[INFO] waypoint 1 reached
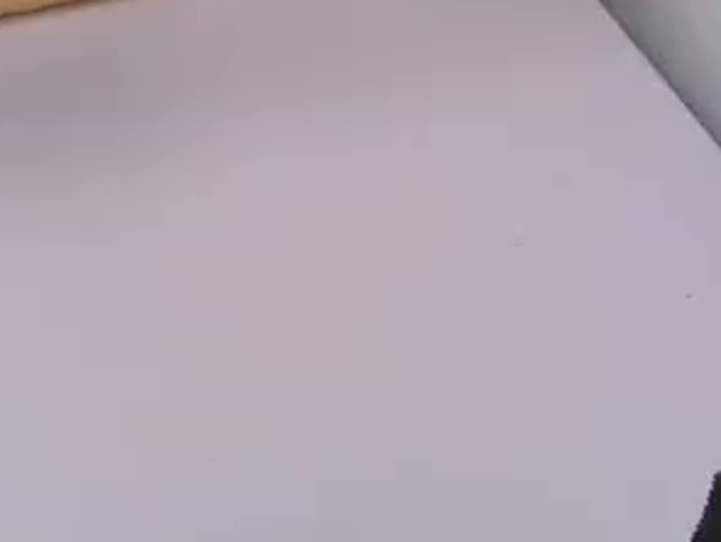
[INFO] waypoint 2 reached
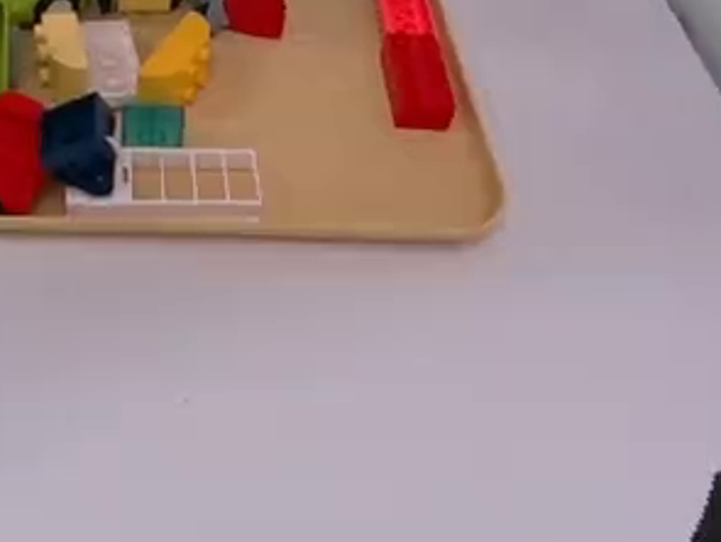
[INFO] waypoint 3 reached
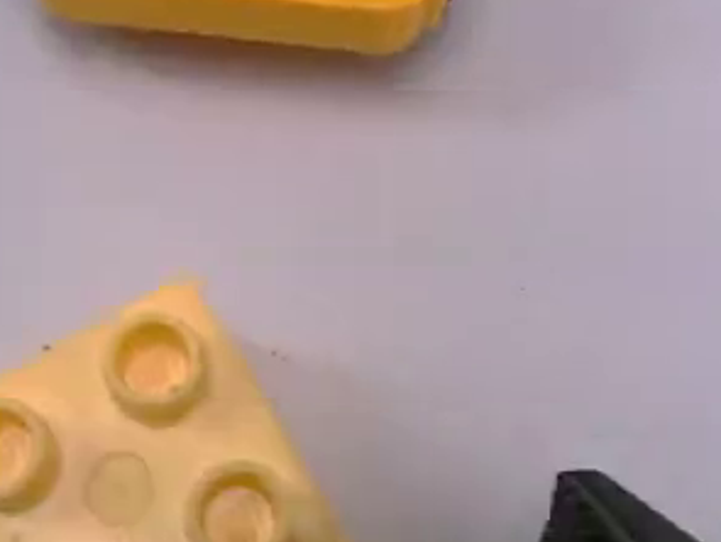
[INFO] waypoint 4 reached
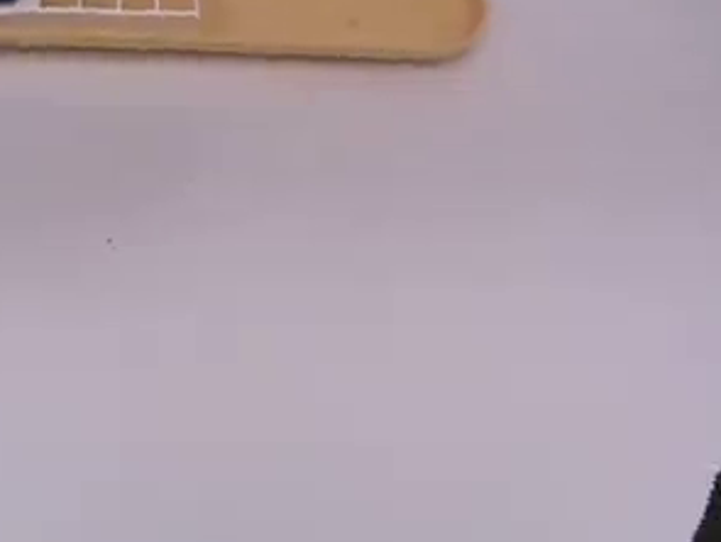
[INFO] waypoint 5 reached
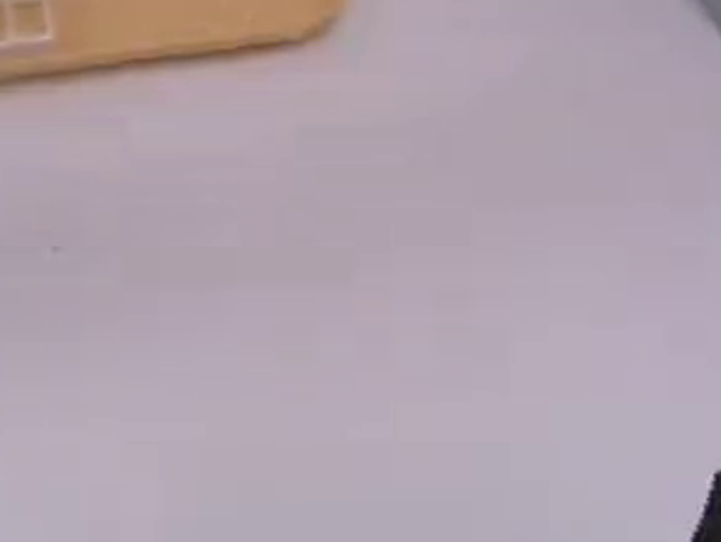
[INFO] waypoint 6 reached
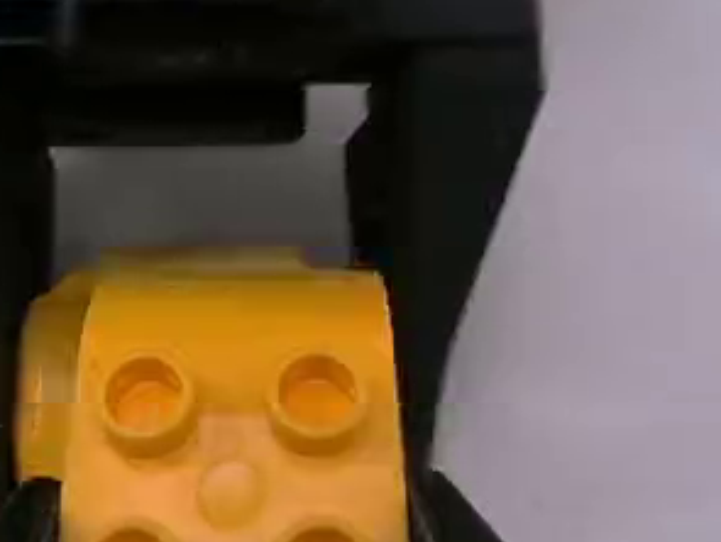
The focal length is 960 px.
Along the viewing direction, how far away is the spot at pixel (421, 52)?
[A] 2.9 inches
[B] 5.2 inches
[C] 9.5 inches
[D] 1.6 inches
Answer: [B] 5.2 inches
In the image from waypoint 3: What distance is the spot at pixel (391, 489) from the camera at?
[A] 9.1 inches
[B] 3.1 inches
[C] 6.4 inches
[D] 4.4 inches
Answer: [D] 4.4 inches
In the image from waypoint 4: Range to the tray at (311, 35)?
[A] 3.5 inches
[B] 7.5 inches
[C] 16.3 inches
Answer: [C] 16.3 inches
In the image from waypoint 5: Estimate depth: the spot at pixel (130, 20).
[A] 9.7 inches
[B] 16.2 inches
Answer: [B] 16.2 inches
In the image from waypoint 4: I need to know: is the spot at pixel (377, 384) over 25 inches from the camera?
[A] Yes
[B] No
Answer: [B] No
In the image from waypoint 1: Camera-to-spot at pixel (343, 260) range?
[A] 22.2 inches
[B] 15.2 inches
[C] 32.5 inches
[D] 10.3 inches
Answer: [B] 15.2 inches
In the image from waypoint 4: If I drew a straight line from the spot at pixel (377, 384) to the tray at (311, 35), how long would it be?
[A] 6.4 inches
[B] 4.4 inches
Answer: [A] 6.4 inches
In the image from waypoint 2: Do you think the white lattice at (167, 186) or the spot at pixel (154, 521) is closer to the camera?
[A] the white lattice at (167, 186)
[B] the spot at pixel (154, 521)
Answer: [B] the spot at pixel (154, 521)
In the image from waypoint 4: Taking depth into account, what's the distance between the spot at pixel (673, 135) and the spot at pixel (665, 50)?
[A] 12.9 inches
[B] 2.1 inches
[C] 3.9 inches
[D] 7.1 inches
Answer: [B] 2.1 inches
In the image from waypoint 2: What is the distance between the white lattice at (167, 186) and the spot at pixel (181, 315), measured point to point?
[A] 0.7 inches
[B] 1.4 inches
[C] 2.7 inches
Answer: [C] 2.7 inches
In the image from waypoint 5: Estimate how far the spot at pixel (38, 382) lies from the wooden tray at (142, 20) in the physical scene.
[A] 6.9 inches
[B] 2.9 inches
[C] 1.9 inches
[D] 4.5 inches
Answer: [A] 6.9 inches
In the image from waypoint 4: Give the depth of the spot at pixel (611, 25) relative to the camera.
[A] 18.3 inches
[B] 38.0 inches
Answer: [A] 18.3 inches
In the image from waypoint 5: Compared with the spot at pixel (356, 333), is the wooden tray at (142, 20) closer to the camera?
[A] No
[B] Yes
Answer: [A] No
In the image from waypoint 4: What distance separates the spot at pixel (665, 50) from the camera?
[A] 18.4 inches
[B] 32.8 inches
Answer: [A] 18.4 inches
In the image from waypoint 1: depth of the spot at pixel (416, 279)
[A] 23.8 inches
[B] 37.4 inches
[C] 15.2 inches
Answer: [C] 15.2 inches
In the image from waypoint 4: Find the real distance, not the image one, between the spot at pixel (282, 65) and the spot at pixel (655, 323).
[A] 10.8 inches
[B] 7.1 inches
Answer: [B] 7.1 inches
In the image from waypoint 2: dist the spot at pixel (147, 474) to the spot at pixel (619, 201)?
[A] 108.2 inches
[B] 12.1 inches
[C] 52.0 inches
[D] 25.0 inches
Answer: [B] 12.1 inches
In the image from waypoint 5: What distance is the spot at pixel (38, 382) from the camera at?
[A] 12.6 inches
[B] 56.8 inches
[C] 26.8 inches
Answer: [A] 12.6 inches
